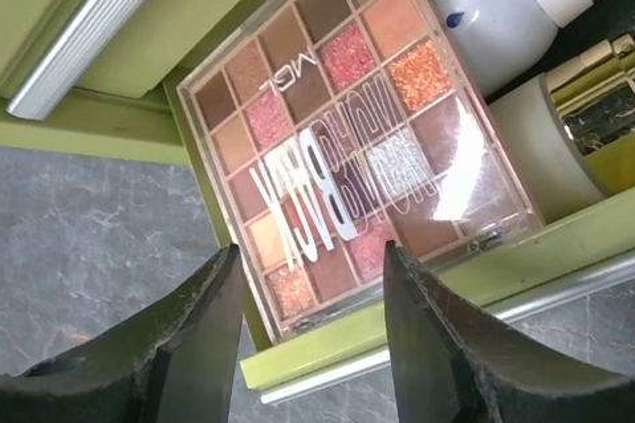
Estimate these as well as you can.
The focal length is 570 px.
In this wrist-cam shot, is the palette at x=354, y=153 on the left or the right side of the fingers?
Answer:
right
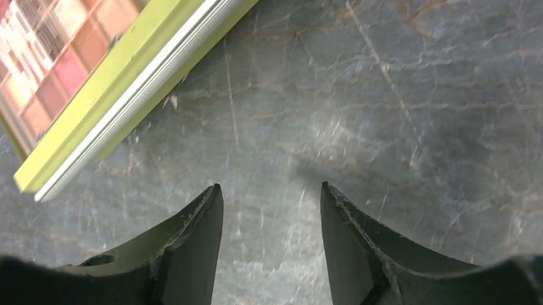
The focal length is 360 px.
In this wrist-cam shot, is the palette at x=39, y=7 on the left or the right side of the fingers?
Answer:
left
